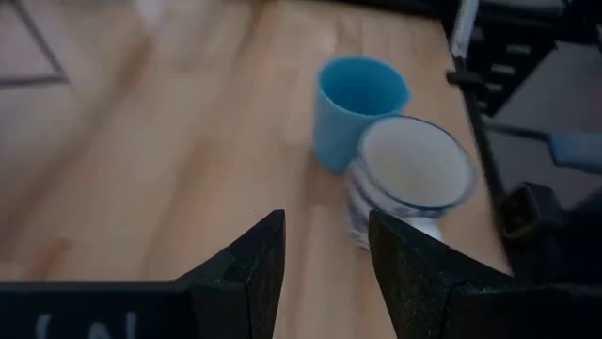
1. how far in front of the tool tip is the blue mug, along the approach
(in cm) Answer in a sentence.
It's 24.0 cm.
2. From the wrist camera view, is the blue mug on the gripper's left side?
No.
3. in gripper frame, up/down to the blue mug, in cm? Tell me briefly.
2.1 cm up in the wrist view.
